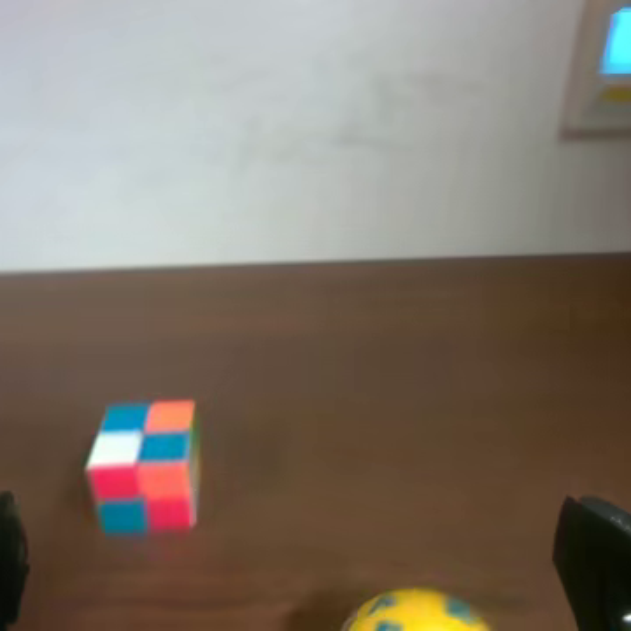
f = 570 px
jaw tips to the cube at (x=144, y=461) forward along the tool axis: 16 cm
lateral correction for the cube at (x=144, y=461): left
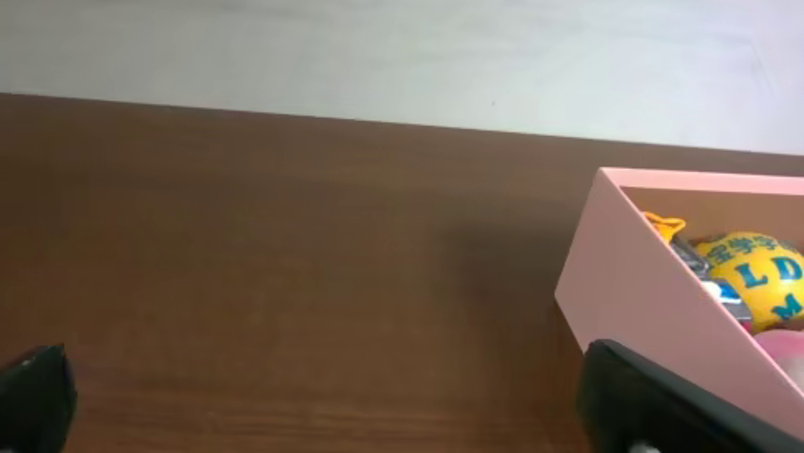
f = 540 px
jaw tips to the yellow ball forward along the tool axis: 18 cm
lateral correction for the yellow ball: right
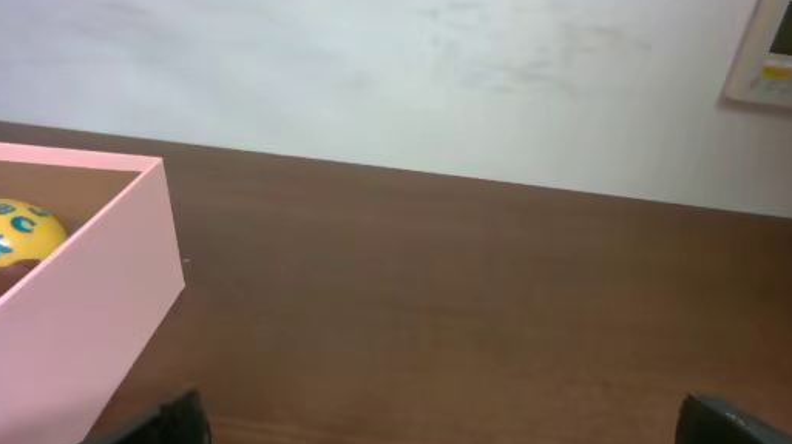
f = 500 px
jaw tips to the yellow ball forward along the tool axis: 19 cm
lateral correction for the yellow ball: left
